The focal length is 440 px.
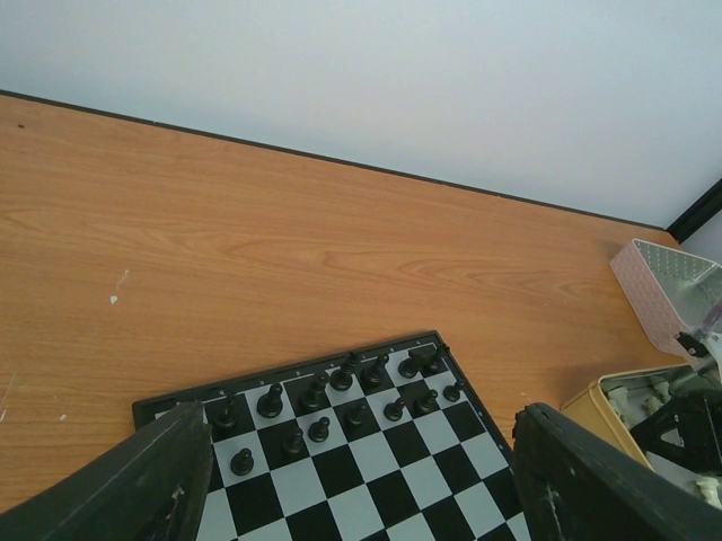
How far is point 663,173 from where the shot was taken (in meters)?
0.77

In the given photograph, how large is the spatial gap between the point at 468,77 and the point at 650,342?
429mm

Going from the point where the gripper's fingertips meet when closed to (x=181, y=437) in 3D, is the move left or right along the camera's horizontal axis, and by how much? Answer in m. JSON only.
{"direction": "left", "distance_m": 0.034}

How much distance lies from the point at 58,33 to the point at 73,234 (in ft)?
0.90

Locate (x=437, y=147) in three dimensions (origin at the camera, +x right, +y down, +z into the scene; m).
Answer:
(0.123, -0.192, 0.679)

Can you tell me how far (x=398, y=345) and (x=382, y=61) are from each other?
0.38m

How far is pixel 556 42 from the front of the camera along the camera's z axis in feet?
1.89

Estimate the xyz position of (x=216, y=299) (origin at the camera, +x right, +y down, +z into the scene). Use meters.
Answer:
(-0.132, 0.026, 0.411)

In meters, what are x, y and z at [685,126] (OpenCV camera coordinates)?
(0.529, -0.234, 0.703)

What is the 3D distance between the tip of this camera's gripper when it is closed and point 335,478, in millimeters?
250

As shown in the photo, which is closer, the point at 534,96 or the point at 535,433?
the point at 535,433

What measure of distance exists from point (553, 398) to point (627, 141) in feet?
1.61

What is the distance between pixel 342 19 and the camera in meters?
0.53

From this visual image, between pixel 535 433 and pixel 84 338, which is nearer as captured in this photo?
pixel 535 433

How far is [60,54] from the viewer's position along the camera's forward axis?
1.716ft

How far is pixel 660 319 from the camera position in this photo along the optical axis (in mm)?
567

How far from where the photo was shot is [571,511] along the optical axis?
7.2 centimetres

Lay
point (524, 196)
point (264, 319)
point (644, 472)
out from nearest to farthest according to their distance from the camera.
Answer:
point (644, 472) < point (264, 319) < point (524, 196)

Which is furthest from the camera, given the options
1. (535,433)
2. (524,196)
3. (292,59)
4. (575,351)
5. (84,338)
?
(524,196)

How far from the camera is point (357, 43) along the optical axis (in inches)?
21.72

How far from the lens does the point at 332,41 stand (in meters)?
0.55

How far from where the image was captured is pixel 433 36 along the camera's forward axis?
0.56 meters

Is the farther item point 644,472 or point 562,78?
point 562,78

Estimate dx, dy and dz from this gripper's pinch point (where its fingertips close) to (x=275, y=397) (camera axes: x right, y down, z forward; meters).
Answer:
(-0.061, 0.057, 0.228)

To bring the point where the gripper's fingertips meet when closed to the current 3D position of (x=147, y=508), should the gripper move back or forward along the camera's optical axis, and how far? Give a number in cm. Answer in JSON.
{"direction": "back", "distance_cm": 2.5}

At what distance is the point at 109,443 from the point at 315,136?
48.1cm

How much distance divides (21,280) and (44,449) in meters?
0.15
